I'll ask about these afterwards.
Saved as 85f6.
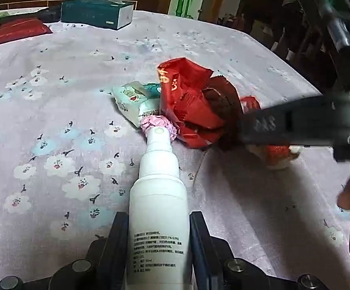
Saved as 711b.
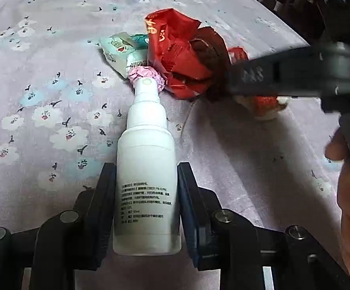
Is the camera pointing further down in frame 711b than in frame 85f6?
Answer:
yes
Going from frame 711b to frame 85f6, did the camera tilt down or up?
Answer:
up
